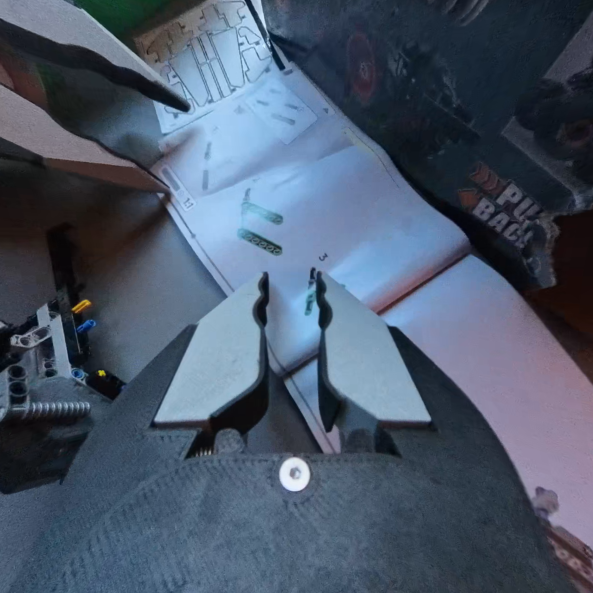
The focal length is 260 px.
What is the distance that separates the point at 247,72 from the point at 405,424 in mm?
257

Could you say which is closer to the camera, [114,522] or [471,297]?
[114,522]

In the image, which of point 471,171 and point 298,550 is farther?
point 471,171

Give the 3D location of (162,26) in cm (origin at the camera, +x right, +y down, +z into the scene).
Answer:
(-11.9, -24.0, 22.8)

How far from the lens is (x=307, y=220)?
0.163m

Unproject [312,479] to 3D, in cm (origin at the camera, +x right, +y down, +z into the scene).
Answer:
(0.3, 3.5, 4.9)

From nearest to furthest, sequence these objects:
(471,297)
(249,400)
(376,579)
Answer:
(376,579) → (249,400) → (471,297)

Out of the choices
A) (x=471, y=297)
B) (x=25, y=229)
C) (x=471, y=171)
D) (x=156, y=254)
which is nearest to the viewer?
(x=471, y=171)

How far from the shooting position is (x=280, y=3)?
0.162m

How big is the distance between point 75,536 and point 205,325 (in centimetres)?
5.9

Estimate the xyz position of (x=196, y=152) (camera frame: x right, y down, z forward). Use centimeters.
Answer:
(-7.5, -10.7, 19.0)

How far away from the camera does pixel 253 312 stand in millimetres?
101

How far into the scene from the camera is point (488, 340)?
132 mm

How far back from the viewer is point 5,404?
0.096 meters

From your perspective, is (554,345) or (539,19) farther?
(554,345)

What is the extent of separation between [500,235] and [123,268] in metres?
0.227

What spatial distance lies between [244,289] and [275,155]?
115mm

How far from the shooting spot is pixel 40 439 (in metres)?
0.105

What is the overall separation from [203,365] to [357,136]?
17.4cm

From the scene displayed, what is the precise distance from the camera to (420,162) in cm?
14.1

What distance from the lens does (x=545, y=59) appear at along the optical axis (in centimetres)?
7.5

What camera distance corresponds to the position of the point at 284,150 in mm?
179

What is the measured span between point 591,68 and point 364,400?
10.6 cm
